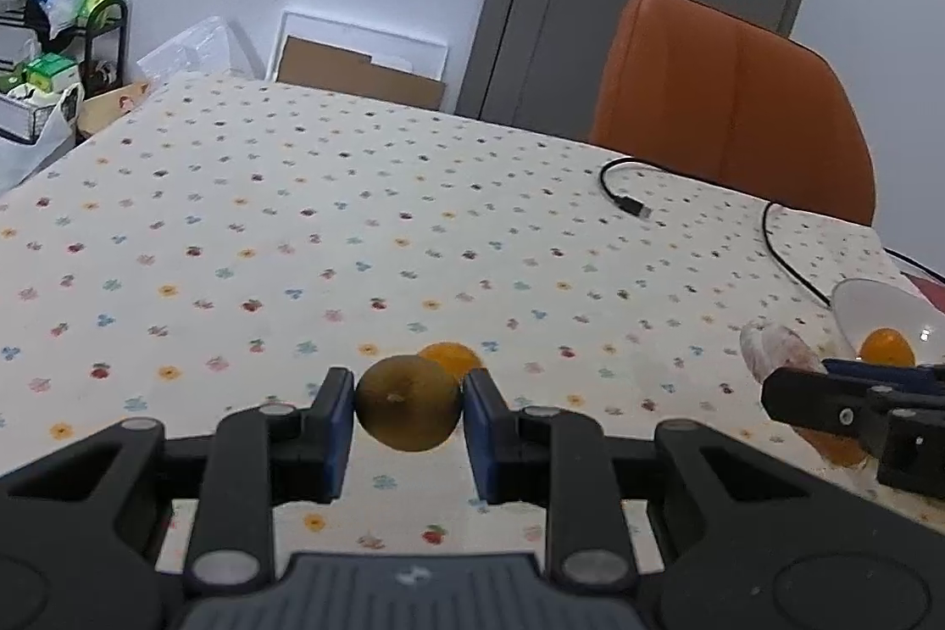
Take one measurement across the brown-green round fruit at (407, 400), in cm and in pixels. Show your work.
Real size ≈ 2.4 cm
Edges: (407, 354), (407, 452)
Apparent size = 452 - 354 = 98 px
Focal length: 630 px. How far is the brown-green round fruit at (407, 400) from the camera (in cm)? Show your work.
Depth = focal length × real size / apparent size = 630 × 2.4 / 98 = 15.4 cm
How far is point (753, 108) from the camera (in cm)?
70.3
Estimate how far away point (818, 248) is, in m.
0.472
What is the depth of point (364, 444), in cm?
21.1
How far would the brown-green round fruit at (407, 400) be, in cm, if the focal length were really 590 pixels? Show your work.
Depth = focal length × real size / apparent size = 590 × 2.4 / 98 = 14.4 cm
